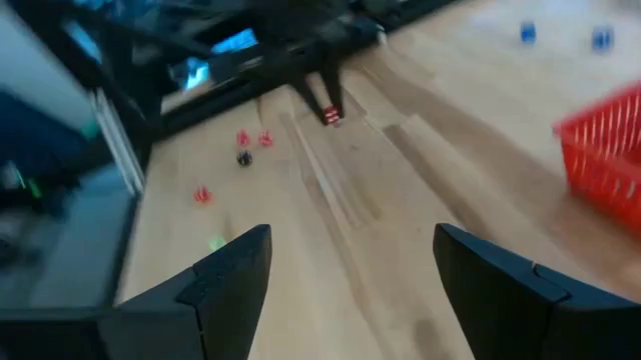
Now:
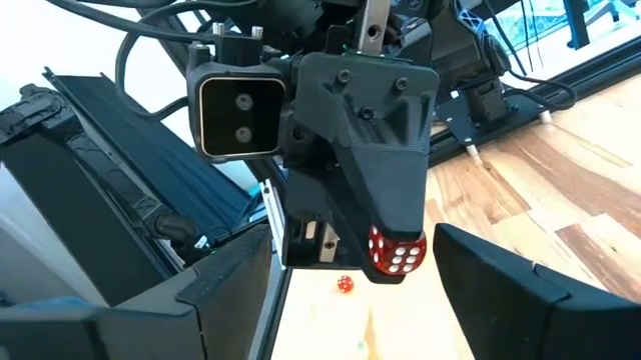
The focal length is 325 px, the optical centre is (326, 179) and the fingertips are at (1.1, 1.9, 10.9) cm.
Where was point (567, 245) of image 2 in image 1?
[390, 140]
